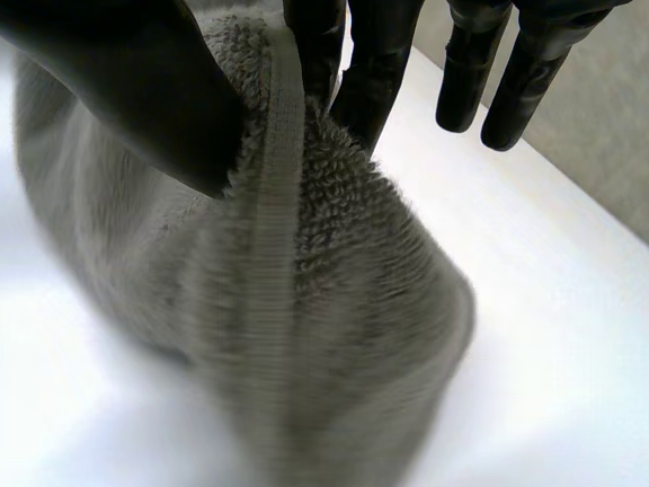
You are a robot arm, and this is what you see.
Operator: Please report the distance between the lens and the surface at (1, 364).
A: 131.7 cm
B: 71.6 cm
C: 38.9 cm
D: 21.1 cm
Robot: D
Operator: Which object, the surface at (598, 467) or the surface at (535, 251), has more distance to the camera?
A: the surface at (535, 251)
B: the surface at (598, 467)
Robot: A
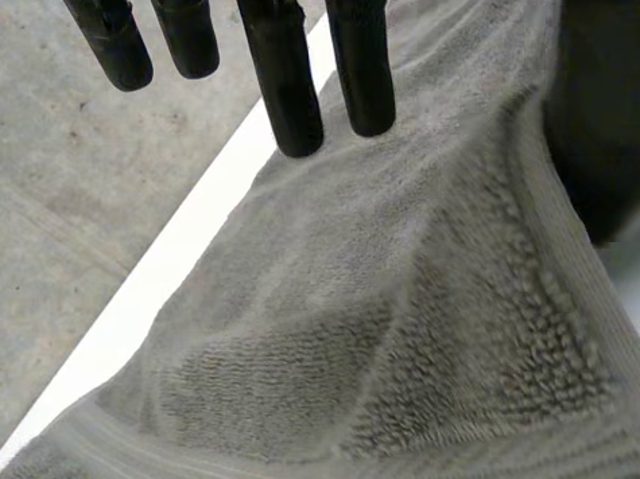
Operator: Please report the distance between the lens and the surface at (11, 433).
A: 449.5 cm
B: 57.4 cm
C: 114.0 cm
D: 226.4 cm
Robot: B
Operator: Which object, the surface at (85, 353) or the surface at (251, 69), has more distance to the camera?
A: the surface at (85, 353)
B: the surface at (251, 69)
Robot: B
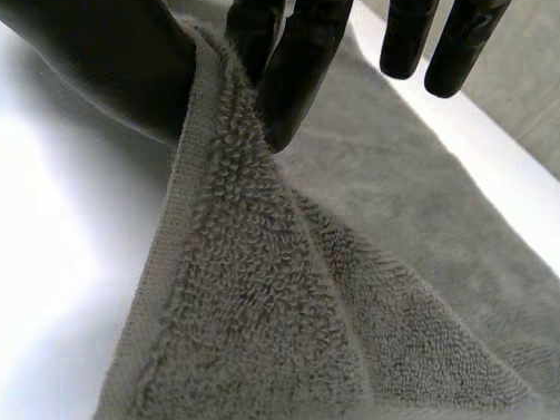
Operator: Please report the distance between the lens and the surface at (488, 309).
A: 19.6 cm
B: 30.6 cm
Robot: B
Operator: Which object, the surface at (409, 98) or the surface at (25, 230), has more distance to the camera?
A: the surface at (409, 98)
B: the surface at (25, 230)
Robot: A
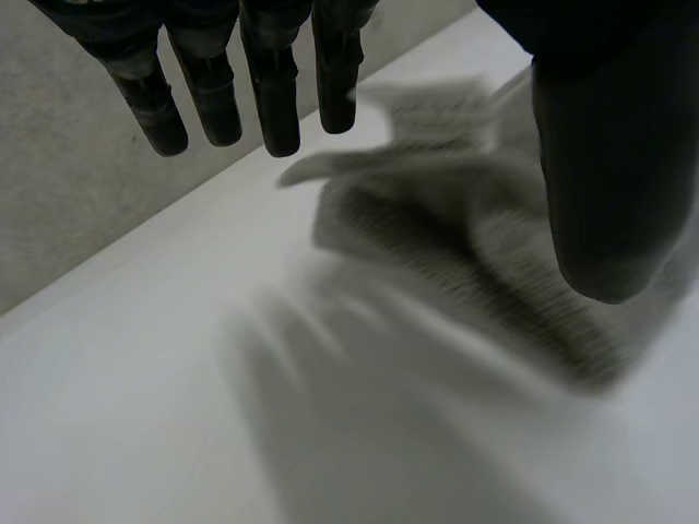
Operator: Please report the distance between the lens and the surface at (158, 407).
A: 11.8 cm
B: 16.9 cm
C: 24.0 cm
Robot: C
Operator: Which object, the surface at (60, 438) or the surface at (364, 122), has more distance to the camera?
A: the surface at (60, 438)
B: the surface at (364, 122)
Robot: B
